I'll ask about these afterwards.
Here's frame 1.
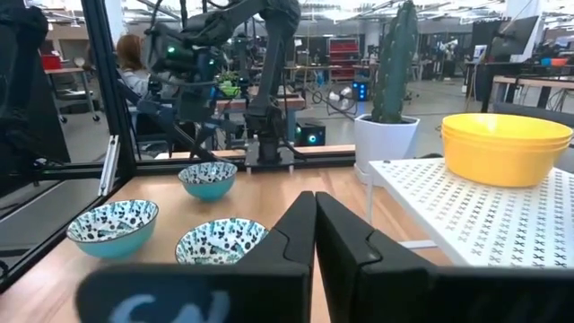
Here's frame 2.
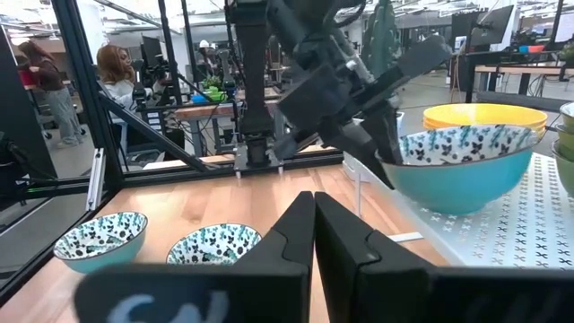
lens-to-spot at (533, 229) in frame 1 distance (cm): 25.2
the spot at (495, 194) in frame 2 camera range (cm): 23.0
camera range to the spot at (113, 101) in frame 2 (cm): 72.8
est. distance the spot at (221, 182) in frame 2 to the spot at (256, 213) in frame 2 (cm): 20.8
